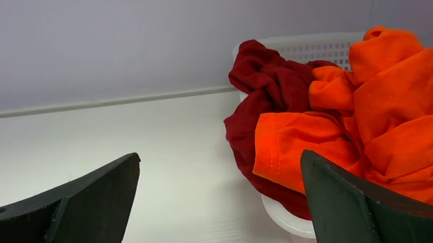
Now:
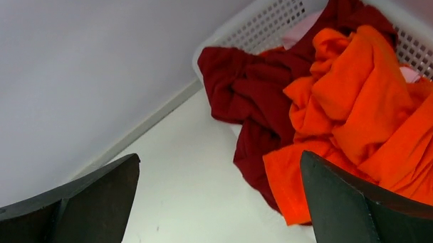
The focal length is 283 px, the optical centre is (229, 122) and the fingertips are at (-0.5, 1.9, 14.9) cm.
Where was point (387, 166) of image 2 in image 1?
[407, 144]
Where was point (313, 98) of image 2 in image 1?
[343, 74]
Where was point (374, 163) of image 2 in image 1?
[391, 140]
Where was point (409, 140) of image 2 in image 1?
out of view
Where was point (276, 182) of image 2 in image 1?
[265, 133]
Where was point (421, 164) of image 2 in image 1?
out of view
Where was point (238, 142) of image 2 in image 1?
[240, 104]
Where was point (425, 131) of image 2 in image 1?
out of view
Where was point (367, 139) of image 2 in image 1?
[395, 103]
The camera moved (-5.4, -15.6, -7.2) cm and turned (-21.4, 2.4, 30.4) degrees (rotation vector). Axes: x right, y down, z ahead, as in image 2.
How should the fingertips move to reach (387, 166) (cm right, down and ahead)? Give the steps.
In image 1: (407, 144)
Lens distortion: small
With the camera's turn undone = (407, 144) rotated by (21.4, -2.4, -30.4) degrees = (366, -59)
Shift in y = -59 - 166 = -225 px
Pixels from centre = -59 - 122 = -181 px
Depth = (focal length * move down - pixels from centre * move ahead) / shift = (283 * (-15.6) - (-181) * (-7.2)) / (-225) = (-4414.8 - 1303.2) / (-225) = -5718 / (-225) = 25.4 cm
Right of the camera: about 14.4 cm
Down from the camera: about 4.0 cm
Offset = (right, down, depth) - fingertips = (14.4, 4.0, 25.4) - (-0.5, 1.9, 14.9) = (14.9, 2.1, 10.5) cm
If I closed now, would that point be between the fingertips? no
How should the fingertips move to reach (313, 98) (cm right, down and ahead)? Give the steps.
In image 1: (343, 74)
Lens distortion: small
With the camera's turn undone = (343, 74) rotated by (21.4, -2.4, -30.4) degrees = (273, -103)
Shift in y = -103 - 98 = -201 px
Pixels from centre = -103 - 122 = -225 px
Depth = (focal length * move down - pixels from centre * move ahead) / shift = (283 * (-15.6) - (-225) * (-7.2)) / (-201) = (-4414.8 - 1620) / (-201) = -6034.8 / (-201) = 30.0 cm
Right of the camera = (x - centre x) * depth / focal length = (313 - 229) * 30.0 / 283 = 8.9 cm
Down from the camera = (y - centre y) * depth / focal length = (98 - 122) * 30.0 / 283 = -2.5 cm
Offset = (right, down, depth) - fingertips = (8.9, -2.5, 30.0) - (-0.5, 1.9, 14.9) = (9.4, -4.4, 15.1) cm
If I closed now, would that point be between the fingertips? no
